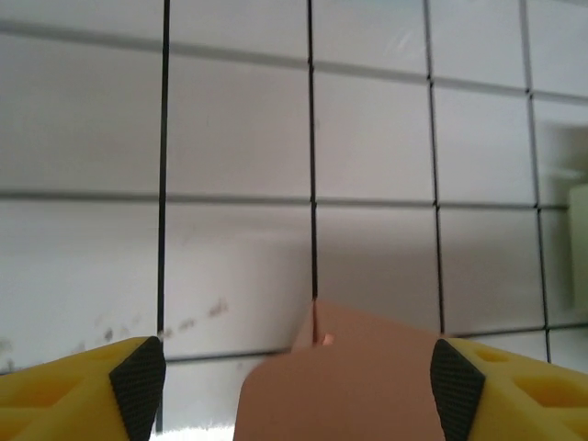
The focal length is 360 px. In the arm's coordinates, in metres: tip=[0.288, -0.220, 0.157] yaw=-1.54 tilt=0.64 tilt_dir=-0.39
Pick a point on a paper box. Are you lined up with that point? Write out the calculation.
Paper box: pixel (352, 380)
Going straight down, the gripper lands at: (229, 301)
Gap right in the image ≈ 0.079 m
Gap up in the image ≈ -0.052 m
Image right, in the arm's axes = (cos(yaw), sin(yaw)) = (cos(-1.54), sin(-1.54)) = (0.031, -1.000)
Image up, in the arm's axes = (-sin(yaw), cos(yaw)) = (1.000, 0.031)
Move = gap right × image right + gap up × image up = 0.079 × (0.031, -1.000) + (-0.052) × (1.000, 0.031) = (-0.050, -0.081) m
Goal = tip + move = (0.288, -0.220) + (-0.050, -0.081) = (0.238, -0.301) m
Distance to move = √((-0.050)² + (-0.081)²) = 0.095 m
Lined up (within 0.02 m)? 0.095 ≥ 0.02, so no
